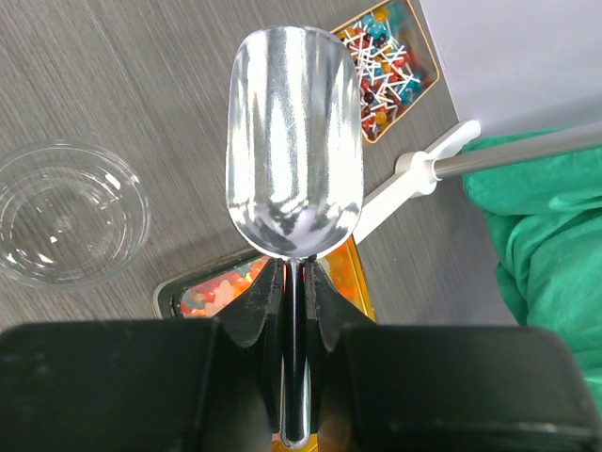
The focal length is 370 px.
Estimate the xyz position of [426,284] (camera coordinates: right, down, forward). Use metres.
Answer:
(0.167, 0.080, 0.494)

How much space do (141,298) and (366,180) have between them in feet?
0.91

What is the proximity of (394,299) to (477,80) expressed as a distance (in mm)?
359

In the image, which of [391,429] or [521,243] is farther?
[521,243]

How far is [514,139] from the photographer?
42.2 centimetres

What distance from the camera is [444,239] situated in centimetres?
53.1

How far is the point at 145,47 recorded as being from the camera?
28.9cm

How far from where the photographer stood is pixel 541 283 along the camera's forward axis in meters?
0.36

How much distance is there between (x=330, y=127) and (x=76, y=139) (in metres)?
0.20

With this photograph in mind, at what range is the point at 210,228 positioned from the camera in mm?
309

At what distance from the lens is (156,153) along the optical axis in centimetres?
28.7

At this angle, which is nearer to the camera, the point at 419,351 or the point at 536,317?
the point at 419,351

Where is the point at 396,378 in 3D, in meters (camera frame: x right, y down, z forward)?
(0.008, 0.013, 0.032)

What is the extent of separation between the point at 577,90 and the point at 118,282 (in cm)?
57.6

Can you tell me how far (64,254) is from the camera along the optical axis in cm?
24.3

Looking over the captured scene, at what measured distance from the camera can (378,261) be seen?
0.44 meters

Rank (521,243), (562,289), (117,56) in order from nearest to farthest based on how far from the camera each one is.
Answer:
1. (117,56)
2. (562,289)
3. (521,243)

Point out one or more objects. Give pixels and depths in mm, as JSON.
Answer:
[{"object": "metal scoop", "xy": [296, 141], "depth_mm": 146}]
